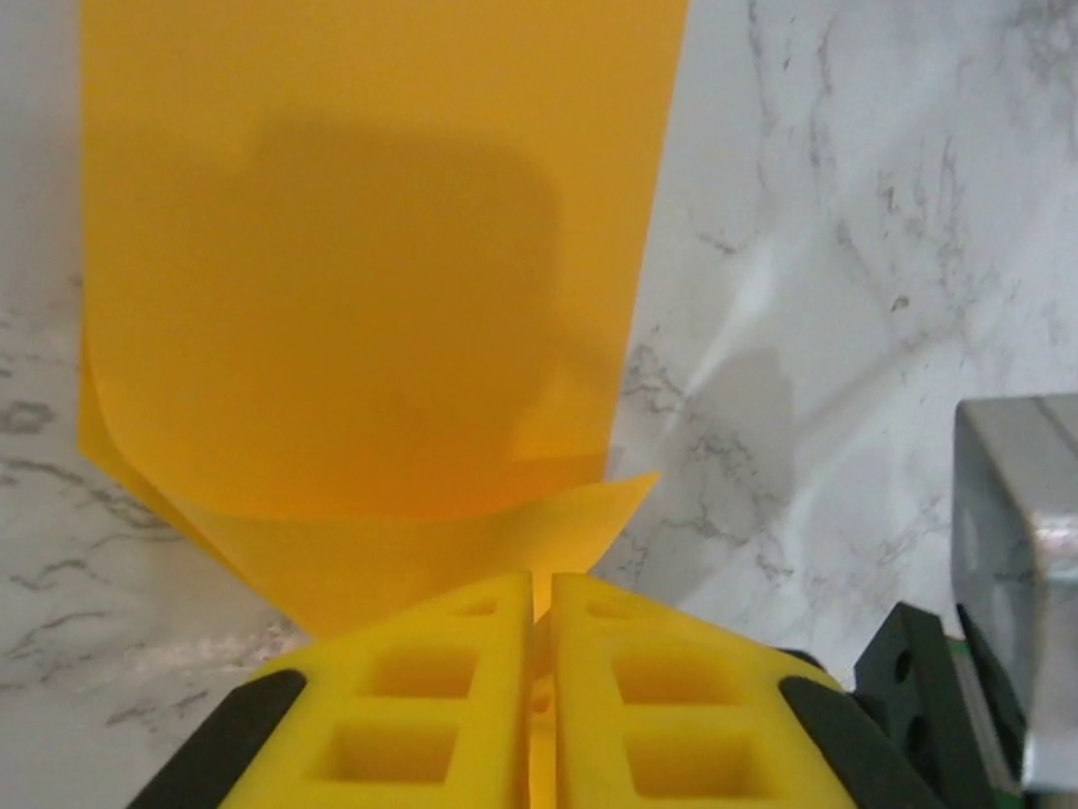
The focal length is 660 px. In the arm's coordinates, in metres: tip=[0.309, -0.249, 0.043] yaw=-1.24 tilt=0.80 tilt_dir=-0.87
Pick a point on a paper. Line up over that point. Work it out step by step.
Paper: at (368, 211)
Going straight down, the gripper lands at: (433, 541)
Offset right in the picture ~ -0.007 m
Offset up in the picture ~ 0.055 m
Picture right, in the arm's axes = (cos(yaw), sin(yaw)) = (cos(-1.24), sin(-1.24)) = (0.325, -0.946)
Picture up, in the arm's axes = (-sin(yaw), cos(yaw)) = (0.946, 0.325)
Move = offset right * picture right + offset up * picture up = -0.007 * (0.325, -0.946) + 0.055 * (0.946, 0.325) = (0.050, 0.024) m
New position = tip + move = (0.309, -0.249) + (0.050, 0.024) = (0.359, -0.225) m
Distance to move = sqrt(0.050**2 + 0.024**2) = 0.055 m
Lined up before moving (within 0.02 m)? 0.055 >= 0.02, so no
